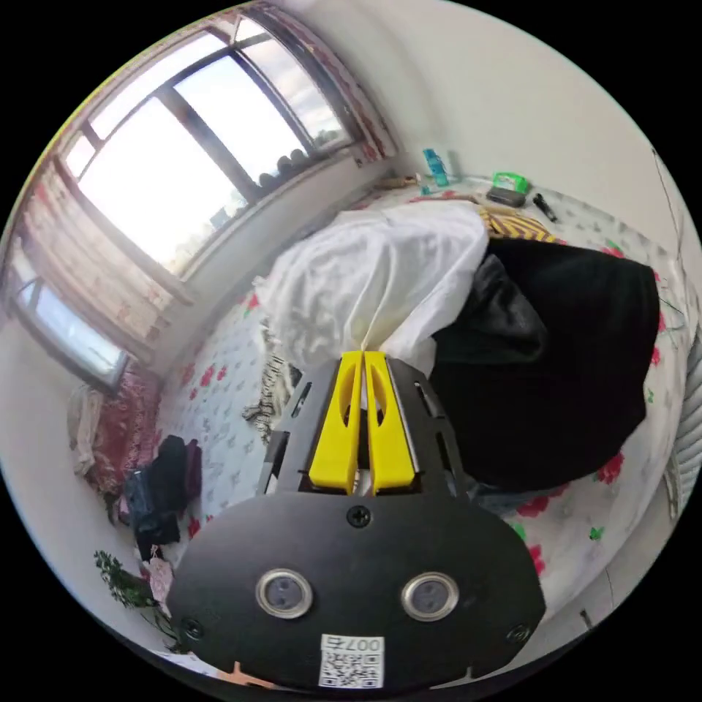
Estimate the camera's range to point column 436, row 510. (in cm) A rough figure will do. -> 4
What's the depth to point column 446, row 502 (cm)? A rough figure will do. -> 5
